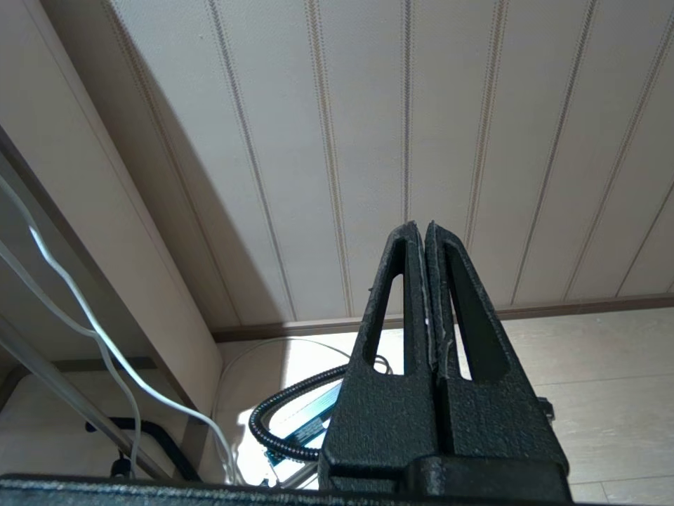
What is the distance between point <632, 342> and point <102, 49>, measured point to point? Report lengths in m. Just the number. 0.942
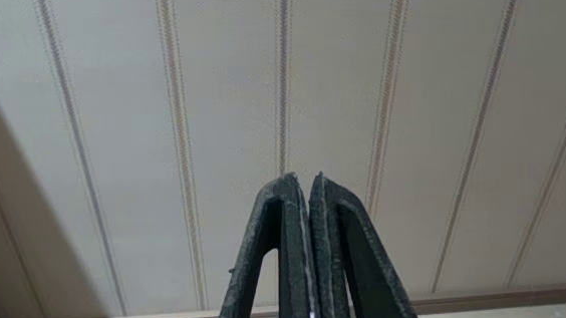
What is the distance between point <328, 79> and point <158, 232>, measured point to point? Report lengths in m. Just the number. 0.317
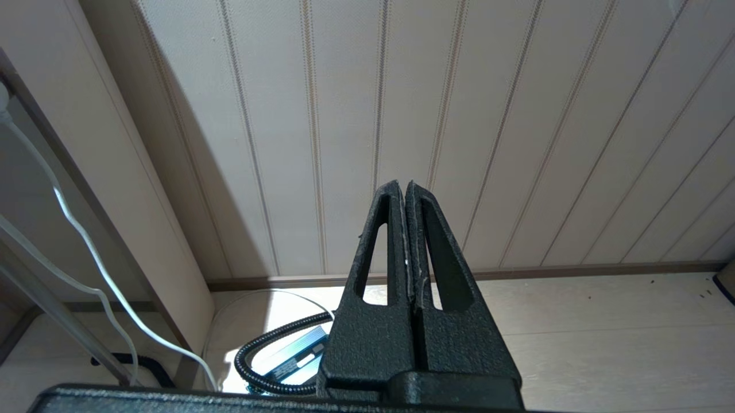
What is the distance between point <212, 38> and point <398, 19>, measured point to point? Report lengths in m. Just the number. 0.276
